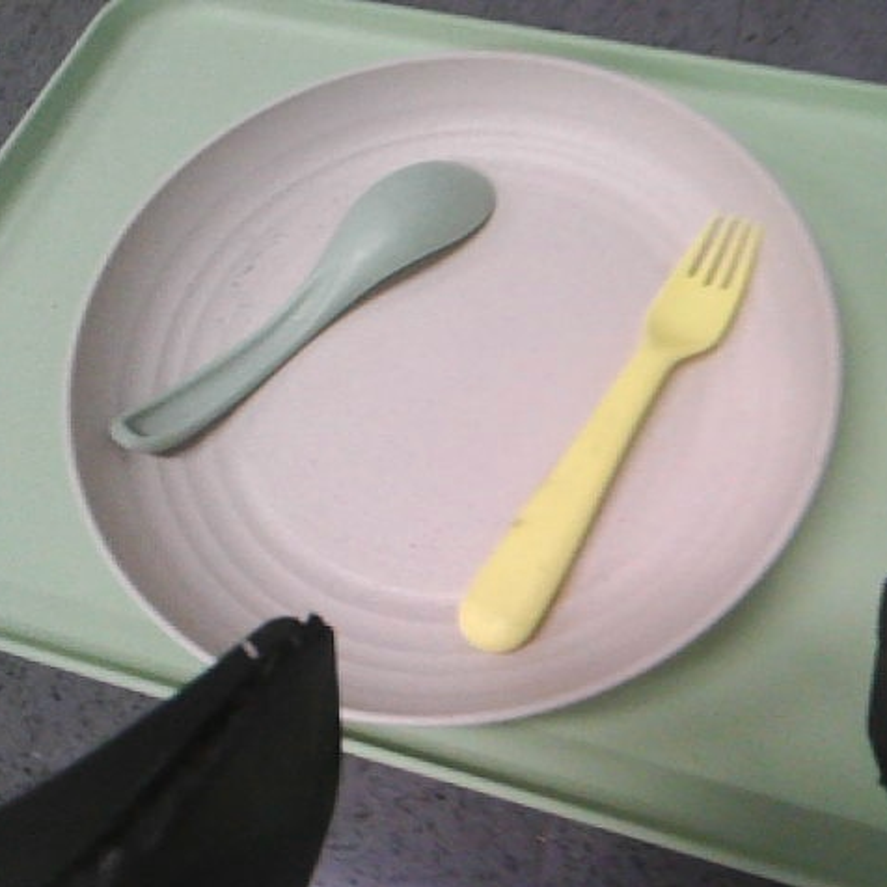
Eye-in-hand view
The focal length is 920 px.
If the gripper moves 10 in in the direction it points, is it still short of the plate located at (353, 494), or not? Nope.
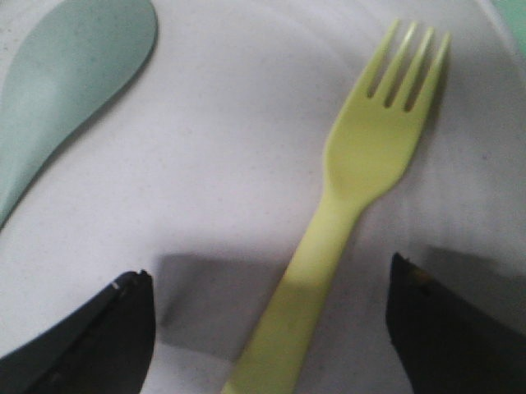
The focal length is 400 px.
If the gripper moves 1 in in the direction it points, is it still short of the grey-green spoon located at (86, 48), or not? Yep.
